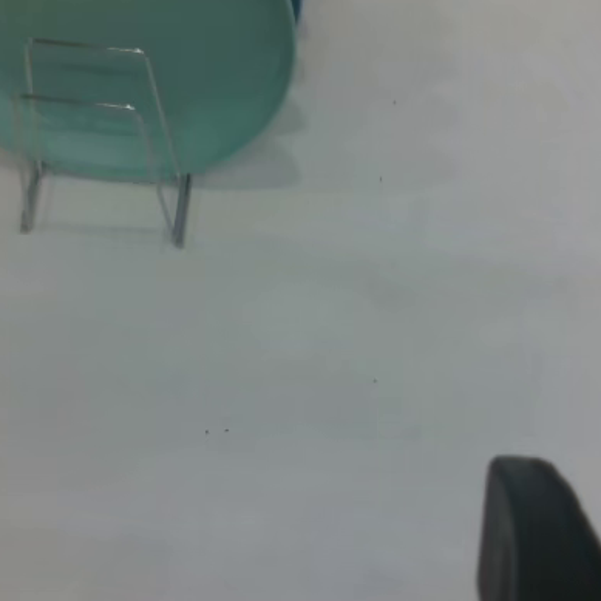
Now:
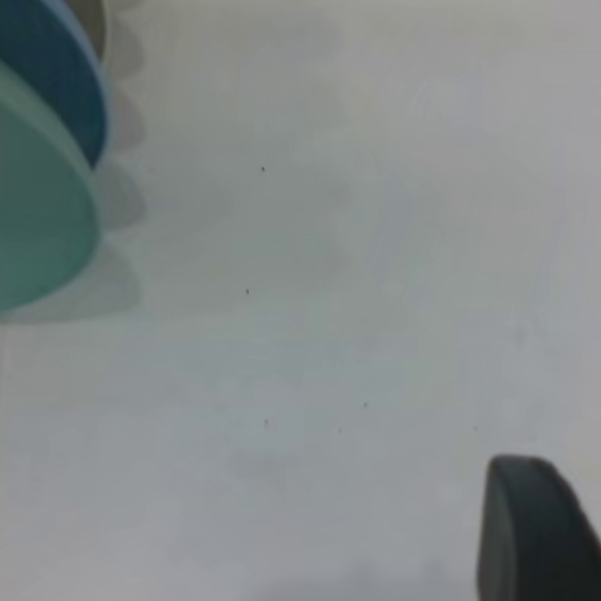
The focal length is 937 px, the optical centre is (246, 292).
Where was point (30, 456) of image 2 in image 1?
[216, 271]
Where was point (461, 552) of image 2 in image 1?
[545, 357]
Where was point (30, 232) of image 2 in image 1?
[238, 85]
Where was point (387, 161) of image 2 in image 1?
[490, 99]
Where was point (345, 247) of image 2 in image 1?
[456, 153]
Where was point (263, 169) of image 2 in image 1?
[394, 100]
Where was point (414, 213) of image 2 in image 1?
[511, 134]
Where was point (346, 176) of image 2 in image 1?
[458, 108]
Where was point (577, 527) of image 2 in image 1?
on the gripper
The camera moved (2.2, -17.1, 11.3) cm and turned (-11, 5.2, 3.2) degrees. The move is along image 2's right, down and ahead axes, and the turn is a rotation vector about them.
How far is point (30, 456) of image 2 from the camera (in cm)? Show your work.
In image 1: (216, 271)
Lens distortion: small
Without the rotation = (216, 271) rotated by (11, -5.2, -3.2) degrees = (122, 91)
Shift in y = 91 - 456 = -365 px
Pixels from centre = 91 - 292 = -201 px
Depth = (focal length * move down - pixels from centre * move ahead) / shift = (937 * (-17.1) - (-201) * 11.3) / (-365) = (-16022.7 - (-2271.3)) / (-365) = -13751.4 / (-365) = 37.7 cm
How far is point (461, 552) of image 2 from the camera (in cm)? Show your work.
In image 1: (545, 357)
Lens distortion: small
Without the rotation = (545, 357) rotated by (11, -5.2, -3.2) degrees = (453, 163)
Shift in y = 163 - 552 = -389 px
Pixels from centre = 163 - 292 = -129 px
Depth = (focal length * move down - pixels from centre * move ahead) / shift = (937 * (-17.1) - (-129) * 11.3) / (-389) = (-16022.7 - (-1457.7)) / (-389) = -14565 / (-389) = 37.4 cm
